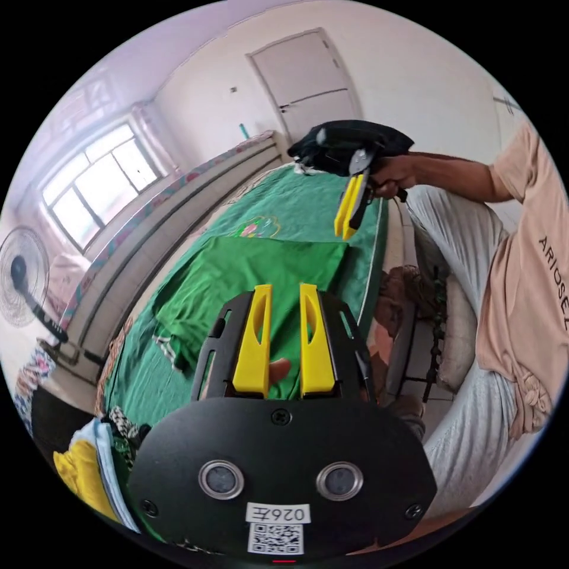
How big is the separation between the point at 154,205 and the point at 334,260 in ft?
5.439

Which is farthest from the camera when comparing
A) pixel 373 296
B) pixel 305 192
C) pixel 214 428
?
pixel 305 192

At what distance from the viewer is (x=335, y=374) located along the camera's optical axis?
0.066 meters

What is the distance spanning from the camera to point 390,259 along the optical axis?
34.6 cm

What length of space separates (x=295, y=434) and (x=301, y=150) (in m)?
1.052

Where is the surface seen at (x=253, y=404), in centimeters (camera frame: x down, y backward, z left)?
(4.0, -5.0, 1.1)

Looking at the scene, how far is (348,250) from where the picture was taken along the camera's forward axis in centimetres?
39.5

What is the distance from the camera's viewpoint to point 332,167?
68.9 cm

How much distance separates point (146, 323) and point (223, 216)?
0.706 meters

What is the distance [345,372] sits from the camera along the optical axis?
0.067 m

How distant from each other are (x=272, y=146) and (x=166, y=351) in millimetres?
3185

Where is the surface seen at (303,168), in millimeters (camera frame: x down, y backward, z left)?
(-741, -846, -103)

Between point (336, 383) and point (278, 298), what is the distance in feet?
0.996

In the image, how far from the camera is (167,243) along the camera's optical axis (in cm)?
132.3

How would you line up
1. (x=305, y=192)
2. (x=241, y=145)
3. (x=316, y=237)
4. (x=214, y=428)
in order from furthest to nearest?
(x=241, y=145), (x=305, y=192), (x=316, y=237), (x=214, y=428)

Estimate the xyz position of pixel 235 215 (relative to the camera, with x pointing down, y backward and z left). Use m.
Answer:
(-0.411, -0.833, 0.276)

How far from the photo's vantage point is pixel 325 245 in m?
0.418

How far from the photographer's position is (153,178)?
7.561 feet

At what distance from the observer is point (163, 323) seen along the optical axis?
1.467 feet

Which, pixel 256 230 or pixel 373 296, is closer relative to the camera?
pixel 373 296

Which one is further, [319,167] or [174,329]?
[319,167]

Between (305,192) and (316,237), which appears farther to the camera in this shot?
(305,192)

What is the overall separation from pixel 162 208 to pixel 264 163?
5.838 ft
